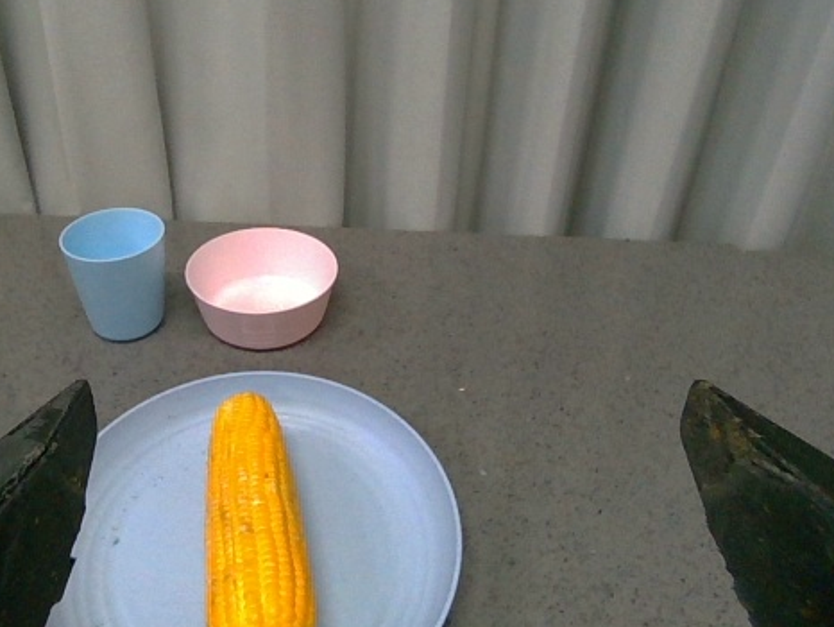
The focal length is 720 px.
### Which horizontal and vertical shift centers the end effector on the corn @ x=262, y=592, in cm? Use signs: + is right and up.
[-3.3, -23.3]

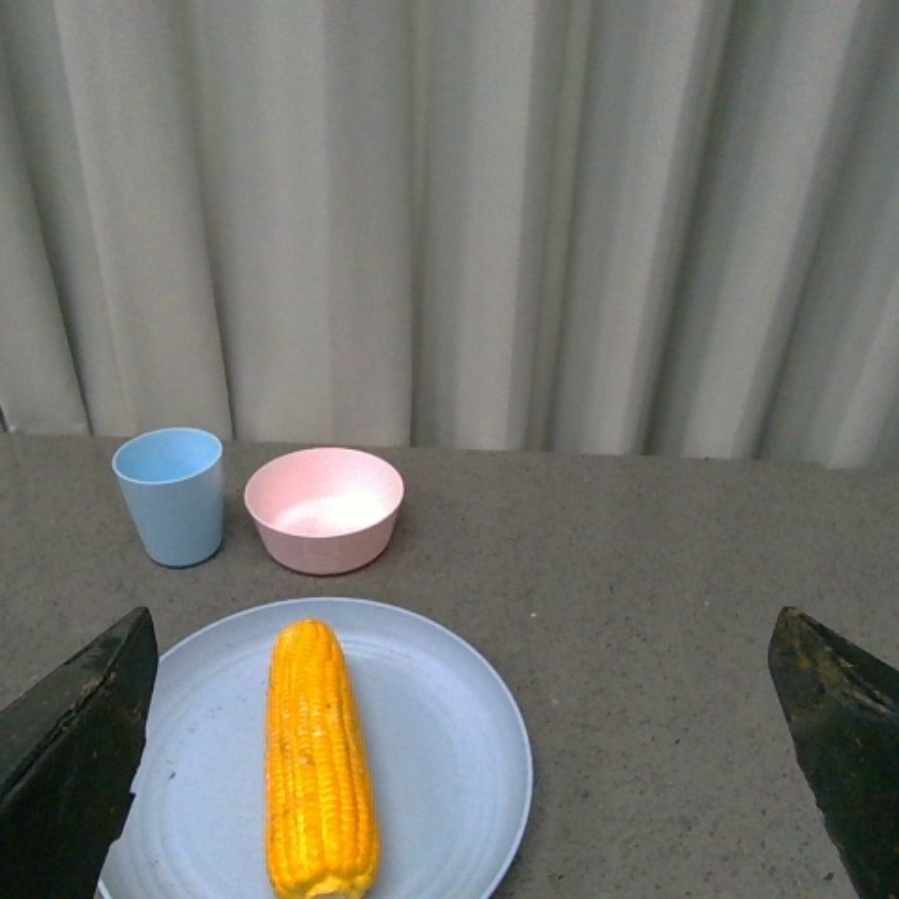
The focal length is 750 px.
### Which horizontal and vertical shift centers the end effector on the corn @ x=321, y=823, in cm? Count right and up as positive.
[-3.7, -23.2]

